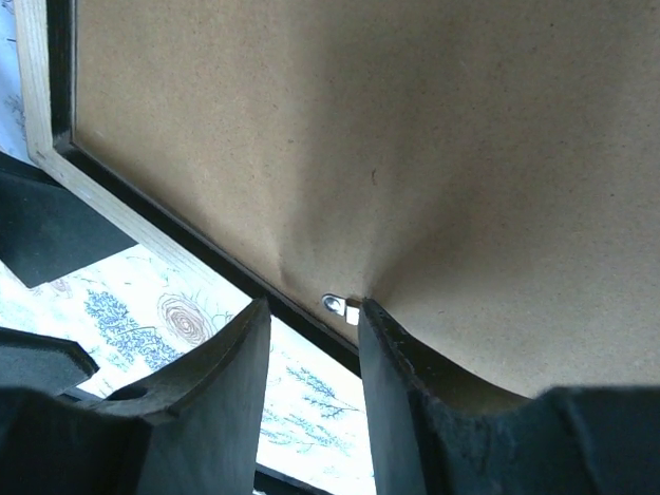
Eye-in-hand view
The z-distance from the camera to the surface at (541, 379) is 13.5 cm.
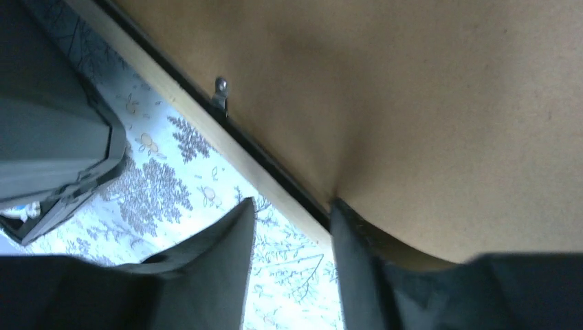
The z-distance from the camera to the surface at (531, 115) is 10.2 cm.
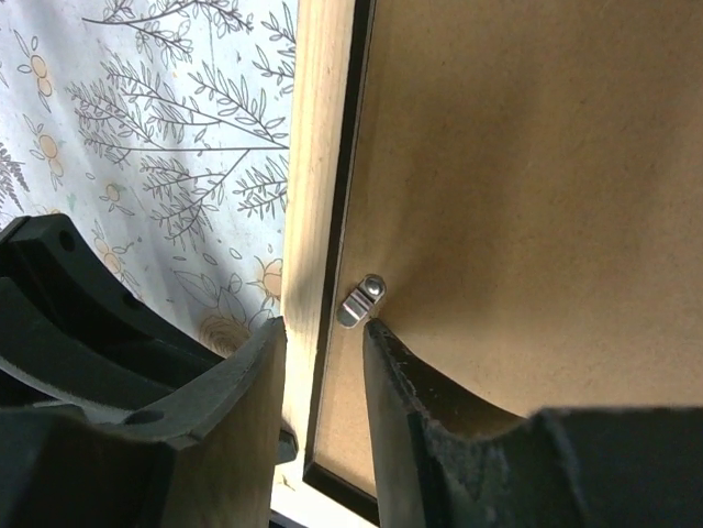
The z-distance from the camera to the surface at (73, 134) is 19.9 cm.
